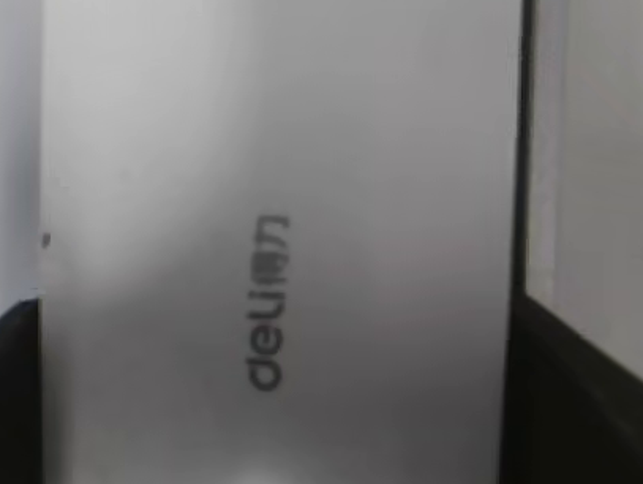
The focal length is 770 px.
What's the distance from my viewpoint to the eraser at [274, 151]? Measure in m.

Close to 0.097 meters.

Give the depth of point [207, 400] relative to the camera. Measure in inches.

About 4.0 inches.

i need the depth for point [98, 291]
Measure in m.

Somewhere near 0.100 meters.

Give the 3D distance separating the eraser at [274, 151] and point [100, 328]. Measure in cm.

Roughly 3.3 centimeters in a straight line.

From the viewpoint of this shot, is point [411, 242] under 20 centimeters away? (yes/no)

Yes

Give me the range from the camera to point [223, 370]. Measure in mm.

Looks like 101 millimeters.

